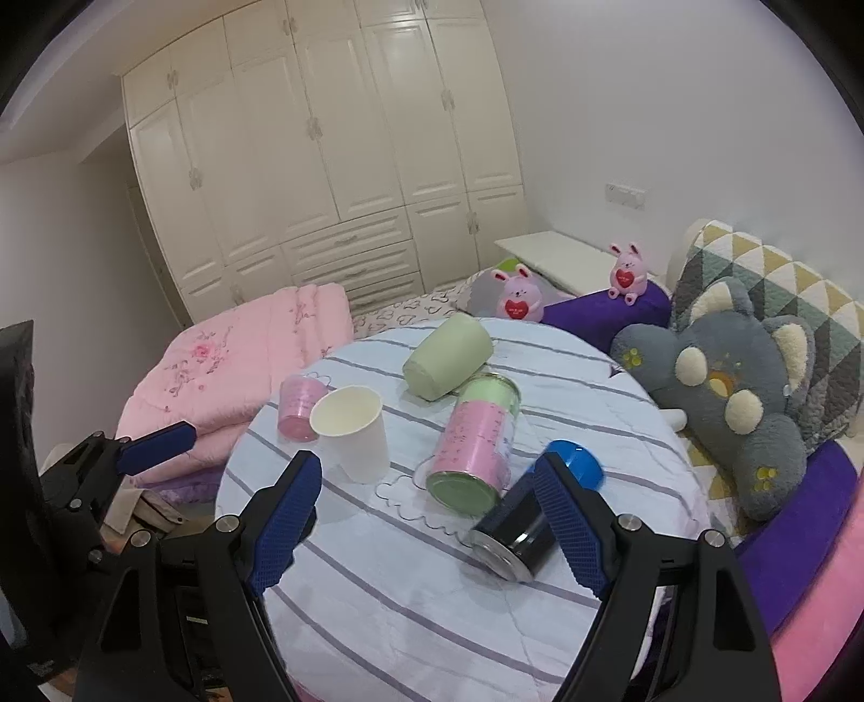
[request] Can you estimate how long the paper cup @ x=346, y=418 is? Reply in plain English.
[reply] Around 9.8 centimetres long.
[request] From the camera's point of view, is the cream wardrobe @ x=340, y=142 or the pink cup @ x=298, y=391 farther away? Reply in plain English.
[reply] The cream wardrobe is more distant.
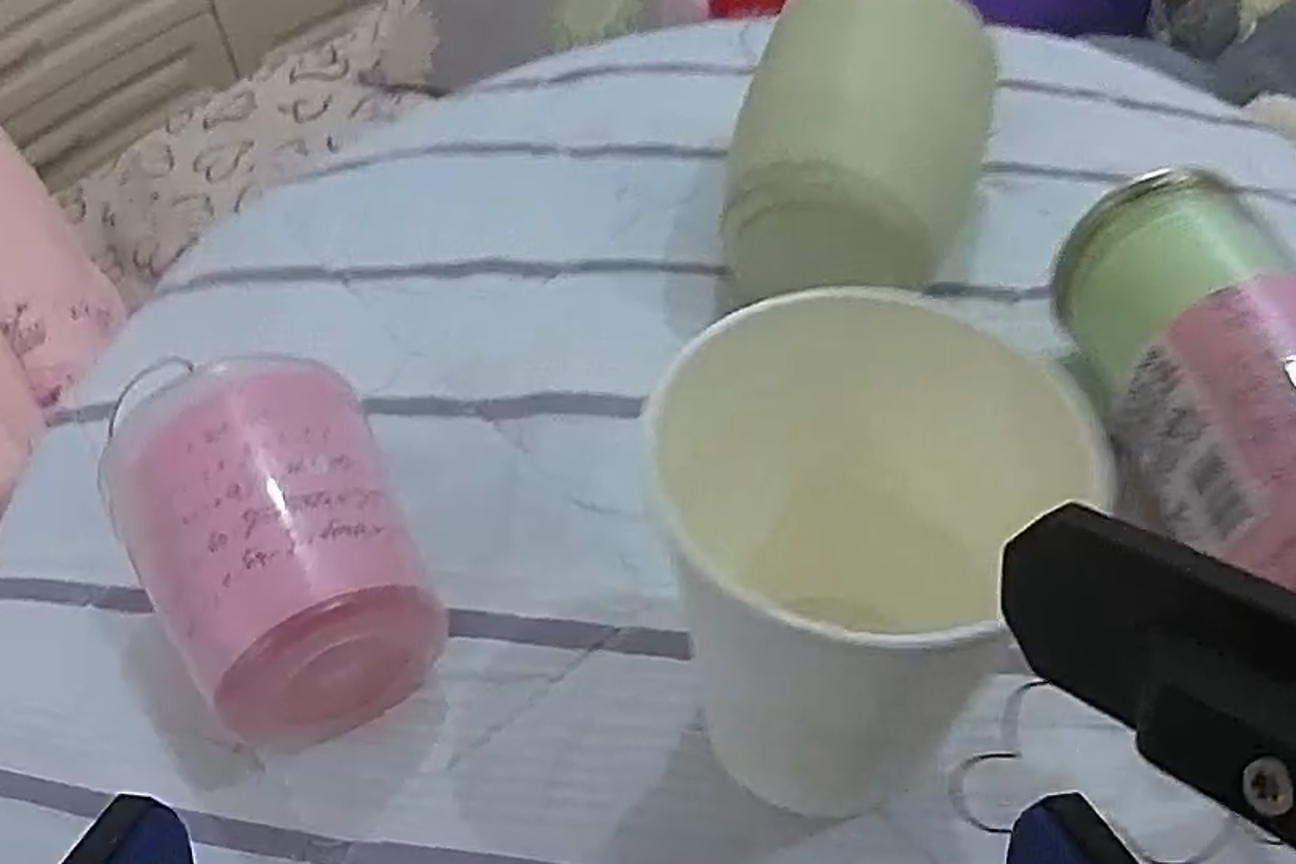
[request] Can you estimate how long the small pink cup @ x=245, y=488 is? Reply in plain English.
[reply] Around 8.7 centimetres long.
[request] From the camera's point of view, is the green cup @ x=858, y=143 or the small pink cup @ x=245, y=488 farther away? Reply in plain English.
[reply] The green cup is more distant.
